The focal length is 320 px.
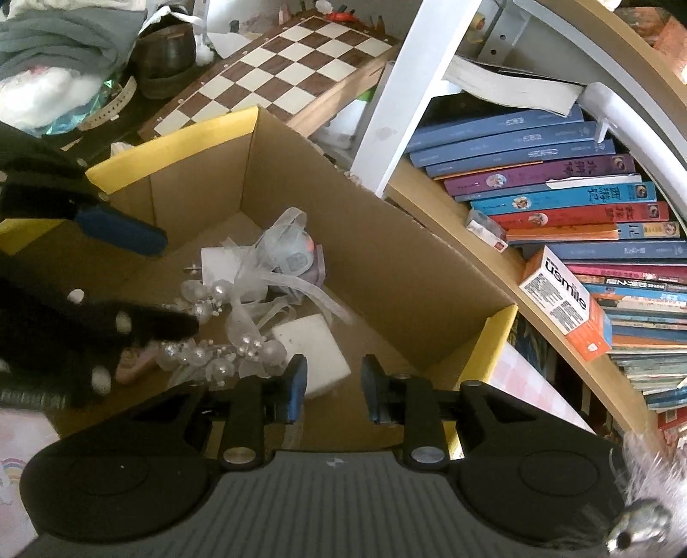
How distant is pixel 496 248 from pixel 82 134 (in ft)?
1.72

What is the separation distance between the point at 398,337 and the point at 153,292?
0.691 feet

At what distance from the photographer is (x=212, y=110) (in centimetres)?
27.9

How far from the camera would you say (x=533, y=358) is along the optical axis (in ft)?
1.39

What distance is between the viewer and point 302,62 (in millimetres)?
289

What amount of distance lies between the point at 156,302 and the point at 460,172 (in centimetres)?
35.3

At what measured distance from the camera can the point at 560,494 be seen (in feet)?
0.12

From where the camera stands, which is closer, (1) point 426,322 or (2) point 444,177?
(1) point 426,322

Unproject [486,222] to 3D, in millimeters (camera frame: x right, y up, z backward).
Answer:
(180, 75, -341)

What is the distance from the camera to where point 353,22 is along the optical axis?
0.31m

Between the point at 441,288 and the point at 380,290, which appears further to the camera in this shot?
the point at 380,290

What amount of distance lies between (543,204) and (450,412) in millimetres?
324

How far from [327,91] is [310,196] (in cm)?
13.5

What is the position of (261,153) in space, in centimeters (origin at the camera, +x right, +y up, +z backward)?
(-5.9, 10.9, -24.5)

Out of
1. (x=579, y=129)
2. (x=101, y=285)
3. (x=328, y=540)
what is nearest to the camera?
(x=328, y=540)

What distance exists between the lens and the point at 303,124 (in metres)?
0.29

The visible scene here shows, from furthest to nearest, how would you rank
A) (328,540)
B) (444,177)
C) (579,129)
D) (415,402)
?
(444,177) > (579,129) > (415,402) > (328,540)

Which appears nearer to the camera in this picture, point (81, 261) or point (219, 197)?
point (81, 261)

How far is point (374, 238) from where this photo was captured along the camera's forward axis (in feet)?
0.73

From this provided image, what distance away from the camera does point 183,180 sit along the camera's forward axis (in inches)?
8.38

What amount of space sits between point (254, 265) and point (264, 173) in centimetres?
8.8

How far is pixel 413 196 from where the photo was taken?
0.35 meters

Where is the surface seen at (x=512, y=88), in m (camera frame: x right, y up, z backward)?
(0.166, 0.183, -0.220)
